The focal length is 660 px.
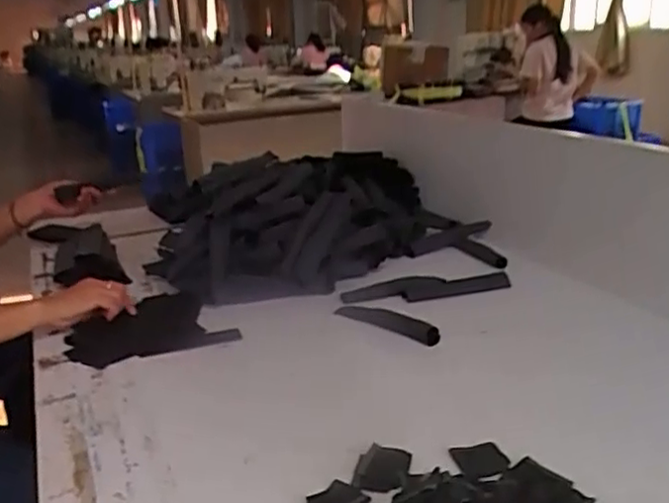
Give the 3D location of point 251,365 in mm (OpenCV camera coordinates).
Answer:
(-124, 172, 985)

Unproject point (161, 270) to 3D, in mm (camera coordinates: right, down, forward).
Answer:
(-334, 37, 1268)

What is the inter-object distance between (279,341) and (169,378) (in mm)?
171

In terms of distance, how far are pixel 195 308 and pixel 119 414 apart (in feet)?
1.078

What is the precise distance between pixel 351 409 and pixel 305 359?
106mm

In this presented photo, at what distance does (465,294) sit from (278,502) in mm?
622

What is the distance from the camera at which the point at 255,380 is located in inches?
38.34

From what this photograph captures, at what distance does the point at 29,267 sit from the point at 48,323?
51.4 centimetres

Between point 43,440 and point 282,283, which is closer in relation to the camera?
point 43,440

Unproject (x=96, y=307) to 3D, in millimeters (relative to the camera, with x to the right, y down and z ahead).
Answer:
(-376, 88, 1037)

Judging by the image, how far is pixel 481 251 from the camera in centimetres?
134.7

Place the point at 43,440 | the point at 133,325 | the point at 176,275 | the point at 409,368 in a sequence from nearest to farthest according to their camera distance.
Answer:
the point at 43,440 < the point at 409,368 < the point at 133,325 < the point at 176,275

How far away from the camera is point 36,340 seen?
3.354 ft

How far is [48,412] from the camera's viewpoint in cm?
83.9

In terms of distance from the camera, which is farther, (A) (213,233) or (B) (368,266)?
(B) (368,266)

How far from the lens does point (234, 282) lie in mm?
1186

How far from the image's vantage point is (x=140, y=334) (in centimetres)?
107.5

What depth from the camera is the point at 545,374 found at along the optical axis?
1114 millimetres

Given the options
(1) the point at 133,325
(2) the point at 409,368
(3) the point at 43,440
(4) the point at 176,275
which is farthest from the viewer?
(4) the point at 176,275

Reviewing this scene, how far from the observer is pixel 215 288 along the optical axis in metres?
1.179

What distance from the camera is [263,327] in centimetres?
102.5

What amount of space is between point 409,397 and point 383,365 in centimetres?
6.6

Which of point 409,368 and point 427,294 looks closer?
point 409,368
